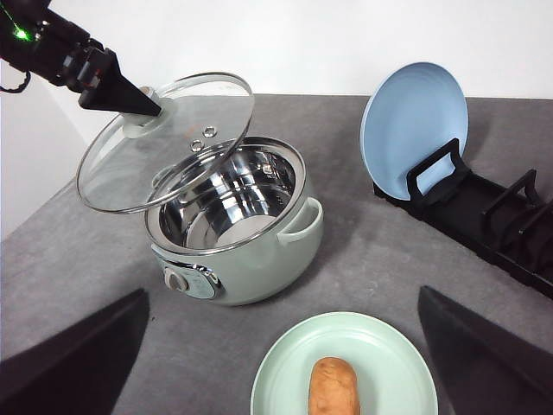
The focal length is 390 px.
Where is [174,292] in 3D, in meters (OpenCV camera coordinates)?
(-0.171, 0.135, 0.614)

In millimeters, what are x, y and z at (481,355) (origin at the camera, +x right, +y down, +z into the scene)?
(45, 34, 90)

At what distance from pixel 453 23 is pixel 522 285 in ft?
1.57

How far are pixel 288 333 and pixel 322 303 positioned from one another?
70 mm

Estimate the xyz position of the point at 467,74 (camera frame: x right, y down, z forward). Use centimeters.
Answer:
(35.2, -25.2, 75.3)

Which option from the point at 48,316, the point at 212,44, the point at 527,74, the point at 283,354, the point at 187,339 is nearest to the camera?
the point at 283,354

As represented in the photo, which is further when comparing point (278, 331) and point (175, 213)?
point (175, 213)

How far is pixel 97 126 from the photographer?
4.941ft

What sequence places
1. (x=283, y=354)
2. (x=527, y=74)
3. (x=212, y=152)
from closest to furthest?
(x=283, y=354), (x=212, y=152), (x=527, y=74)

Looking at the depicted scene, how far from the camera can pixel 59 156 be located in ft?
5.04

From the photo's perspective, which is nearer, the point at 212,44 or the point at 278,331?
the point at 278,331

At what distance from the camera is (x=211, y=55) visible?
3.316 ft

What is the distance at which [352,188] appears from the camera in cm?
67.6

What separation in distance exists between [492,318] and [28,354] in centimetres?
49.5

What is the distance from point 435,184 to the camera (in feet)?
1.99

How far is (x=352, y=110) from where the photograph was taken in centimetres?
85.1

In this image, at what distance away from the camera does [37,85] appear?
1.43 metres

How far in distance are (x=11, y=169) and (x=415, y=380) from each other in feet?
4.86

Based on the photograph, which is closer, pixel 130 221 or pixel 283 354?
pixel 283 354

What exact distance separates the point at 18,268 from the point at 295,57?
72.3 centimetres

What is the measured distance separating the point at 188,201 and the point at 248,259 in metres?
0.19

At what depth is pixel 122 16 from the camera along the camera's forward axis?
105.3 cm

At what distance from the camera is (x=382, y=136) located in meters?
0.57
